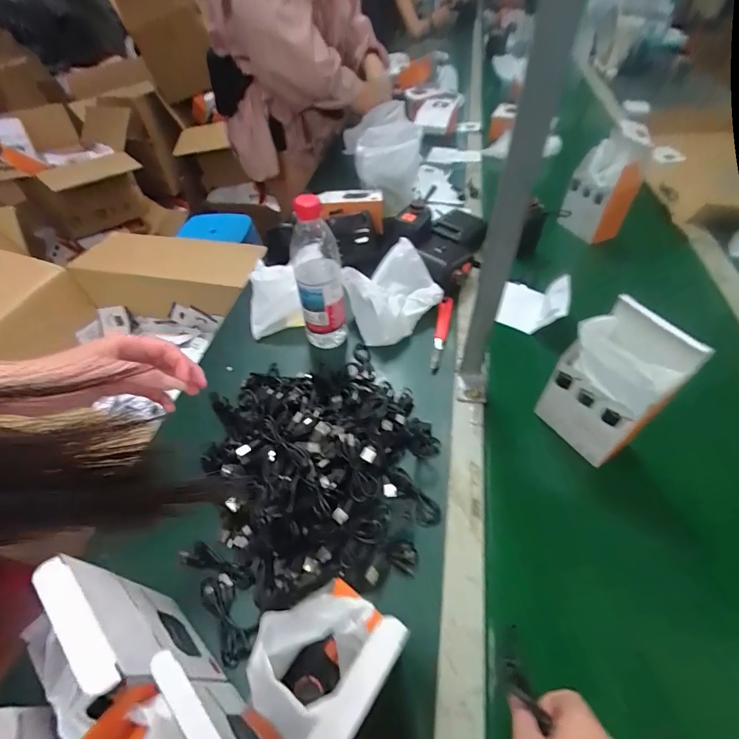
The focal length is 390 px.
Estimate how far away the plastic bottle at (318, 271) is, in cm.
54.7
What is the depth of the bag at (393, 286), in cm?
61.7
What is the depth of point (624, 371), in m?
0.398
